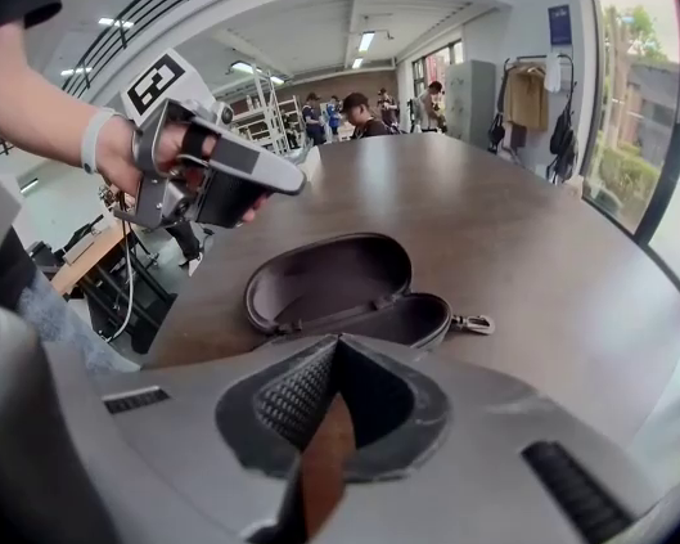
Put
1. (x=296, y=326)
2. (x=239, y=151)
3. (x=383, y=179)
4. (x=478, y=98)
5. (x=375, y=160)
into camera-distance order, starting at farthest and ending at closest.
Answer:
(x=478, y=98)
(x=375, y=160)
(x=383, y=179)
(x=296, y=326)
(x=239, y=151)

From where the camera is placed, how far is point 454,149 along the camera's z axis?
0.563m

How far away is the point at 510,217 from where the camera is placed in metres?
0.259

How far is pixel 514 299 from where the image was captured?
170 millimetres

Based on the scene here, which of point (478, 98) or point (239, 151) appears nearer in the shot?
point (239, 151)

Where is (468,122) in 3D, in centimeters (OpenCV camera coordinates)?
(203.6, -225.2, 217.7)

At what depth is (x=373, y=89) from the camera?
12.977ft

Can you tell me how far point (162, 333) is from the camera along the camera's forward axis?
7.71 inches

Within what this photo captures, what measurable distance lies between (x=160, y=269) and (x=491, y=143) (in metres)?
4.750

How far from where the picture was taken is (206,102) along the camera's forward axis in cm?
12.1

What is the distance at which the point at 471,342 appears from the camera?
0.506 ft

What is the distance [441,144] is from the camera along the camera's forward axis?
62.8 cm

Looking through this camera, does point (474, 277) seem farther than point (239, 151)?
Yes

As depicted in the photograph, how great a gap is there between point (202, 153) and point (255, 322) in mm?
156

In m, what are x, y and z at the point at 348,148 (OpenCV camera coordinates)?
(0.040, -0.515, 0.716)

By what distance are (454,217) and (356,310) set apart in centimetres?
22.8

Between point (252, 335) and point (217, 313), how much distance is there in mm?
62

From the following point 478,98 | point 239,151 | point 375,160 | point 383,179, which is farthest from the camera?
point 478,98

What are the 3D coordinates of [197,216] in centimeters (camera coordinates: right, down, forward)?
(-14.9, -5.4, 16.9)

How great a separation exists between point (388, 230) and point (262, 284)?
0.624 ft

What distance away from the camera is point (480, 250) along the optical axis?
0.738 ft

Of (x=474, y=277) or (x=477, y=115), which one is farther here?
(x=477, y=115)

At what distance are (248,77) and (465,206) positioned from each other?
2991 mm
